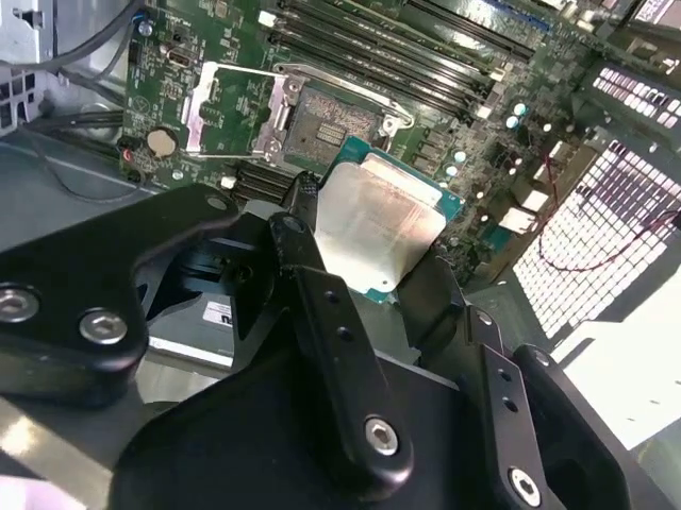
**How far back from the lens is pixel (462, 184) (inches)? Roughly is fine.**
13

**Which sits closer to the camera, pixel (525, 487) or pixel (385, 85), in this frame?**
pixel (525, 487)

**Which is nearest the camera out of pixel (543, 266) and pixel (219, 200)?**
pixel (219, 200)

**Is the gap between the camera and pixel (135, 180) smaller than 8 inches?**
no

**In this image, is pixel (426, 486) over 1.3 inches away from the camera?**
yes

